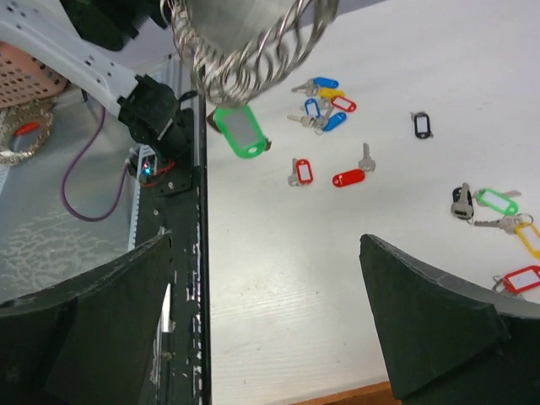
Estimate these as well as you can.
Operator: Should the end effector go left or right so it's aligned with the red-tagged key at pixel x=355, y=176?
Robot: right
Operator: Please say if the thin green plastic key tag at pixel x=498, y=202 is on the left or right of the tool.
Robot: right
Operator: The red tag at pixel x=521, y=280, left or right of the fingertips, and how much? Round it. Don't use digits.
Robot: twenty-nine centimetres to the right
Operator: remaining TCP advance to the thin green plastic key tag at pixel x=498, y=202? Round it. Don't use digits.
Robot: eighteen centimetres
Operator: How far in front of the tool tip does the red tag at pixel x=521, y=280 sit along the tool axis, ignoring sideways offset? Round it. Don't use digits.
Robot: eight centimetres
